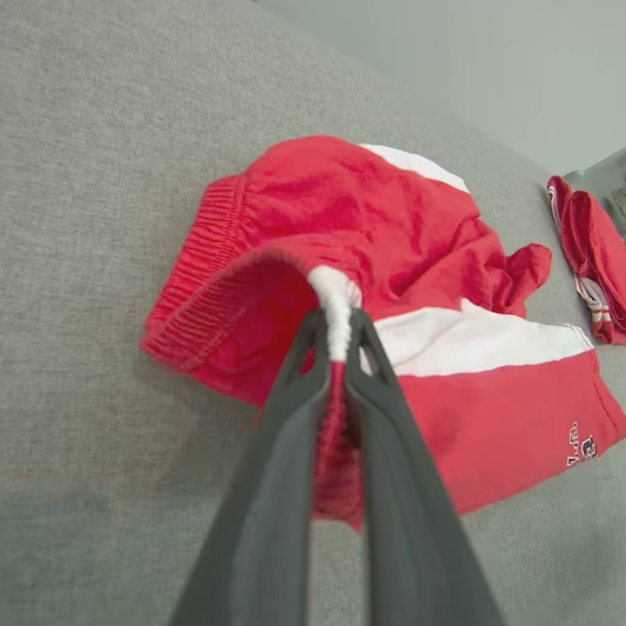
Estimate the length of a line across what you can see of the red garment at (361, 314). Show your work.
Actual size ≈ 20.6 cm
Edge pixels: (221, 180), (537, 482)
Size in pixels = √((537 - 221)² + (482 - 180)²) = 437 px
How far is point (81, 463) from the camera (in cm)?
14.1
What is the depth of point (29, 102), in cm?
17.2
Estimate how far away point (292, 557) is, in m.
0.056
